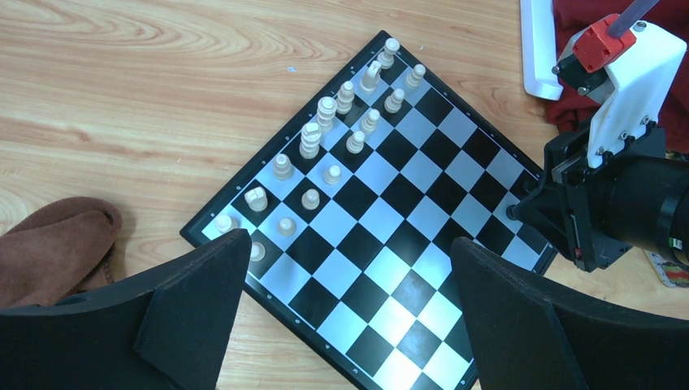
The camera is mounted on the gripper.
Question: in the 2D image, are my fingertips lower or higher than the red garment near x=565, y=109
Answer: lower

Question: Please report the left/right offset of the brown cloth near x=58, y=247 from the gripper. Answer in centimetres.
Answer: left: 21.8 cm

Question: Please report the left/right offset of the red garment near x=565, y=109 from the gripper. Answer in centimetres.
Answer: right: 22.4 cm

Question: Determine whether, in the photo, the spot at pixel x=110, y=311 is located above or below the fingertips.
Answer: below

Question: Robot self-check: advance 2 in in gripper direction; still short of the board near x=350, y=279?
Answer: yes

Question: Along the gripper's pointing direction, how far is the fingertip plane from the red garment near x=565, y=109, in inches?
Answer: about 9.1 in

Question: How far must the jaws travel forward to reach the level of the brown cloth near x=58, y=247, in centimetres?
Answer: about 5.2 cm

